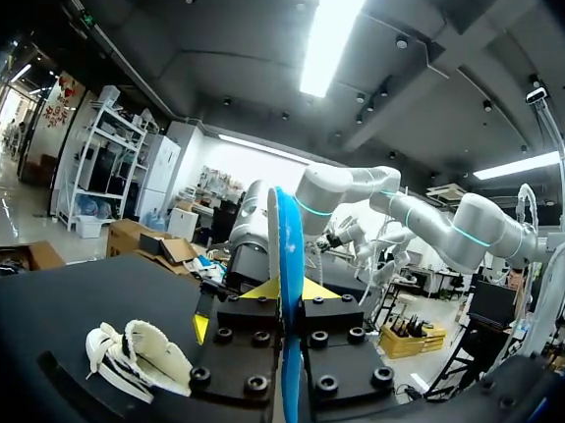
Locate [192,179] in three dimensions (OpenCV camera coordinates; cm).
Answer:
(-227.9, -79.5, 483.8)

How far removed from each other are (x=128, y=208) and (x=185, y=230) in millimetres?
1219

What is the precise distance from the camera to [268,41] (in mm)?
2255

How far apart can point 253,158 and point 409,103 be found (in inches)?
144.90

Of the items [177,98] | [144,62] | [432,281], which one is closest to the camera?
[144,62]

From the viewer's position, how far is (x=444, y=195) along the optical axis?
158.21 inches

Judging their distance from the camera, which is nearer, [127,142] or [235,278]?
[235,278]

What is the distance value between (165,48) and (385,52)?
3517 millimetres

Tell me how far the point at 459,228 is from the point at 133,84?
4.817 meters

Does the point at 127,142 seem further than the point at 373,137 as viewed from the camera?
No

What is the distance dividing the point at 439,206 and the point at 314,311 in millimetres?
6543

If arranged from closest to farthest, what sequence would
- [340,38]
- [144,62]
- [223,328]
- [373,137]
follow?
[223,328] < [340,38] < [144,62] < [373,137]

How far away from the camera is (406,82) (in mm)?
1853

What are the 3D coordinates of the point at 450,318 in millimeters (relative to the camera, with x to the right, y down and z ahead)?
(3262, 2184, 2668)

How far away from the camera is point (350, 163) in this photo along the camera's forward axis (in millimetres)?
4588

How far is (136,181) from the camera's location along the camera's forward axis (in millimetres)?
3149

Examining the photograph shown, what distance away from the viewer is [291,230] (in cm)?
9.5

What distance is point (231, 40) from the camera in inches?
91.88

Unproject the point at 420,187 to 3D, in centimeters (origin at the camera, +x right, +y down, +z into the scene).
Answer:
(359.4, -58.8, 456.1)

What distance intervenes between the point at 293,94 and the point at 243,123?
5.053 feet

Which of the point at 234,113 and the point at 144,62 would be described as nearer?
the point at 144,62

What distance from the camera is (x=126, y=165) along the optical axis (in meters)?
2.845

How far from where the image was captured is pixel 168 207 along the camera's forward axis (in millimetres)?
4052
